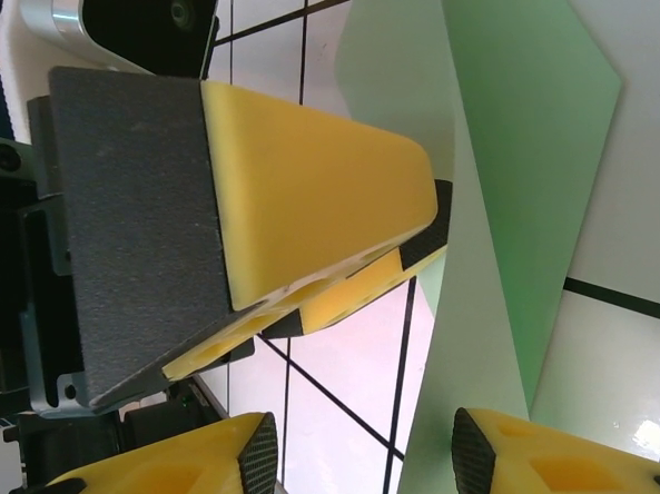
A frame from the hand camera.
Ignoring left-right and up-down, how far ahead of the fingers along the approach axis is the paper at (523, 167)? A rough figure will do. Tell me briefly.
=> It's 7 centimetres.
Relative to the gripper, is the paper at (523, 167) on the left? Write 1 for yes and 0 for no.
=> 0
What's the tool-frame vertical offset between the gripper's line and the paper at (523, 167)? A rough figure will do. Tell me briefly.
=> The paper at (523, 167) is 4 centimetres up.
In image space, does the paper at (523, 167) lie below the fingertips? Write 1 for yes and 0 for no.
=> 0.
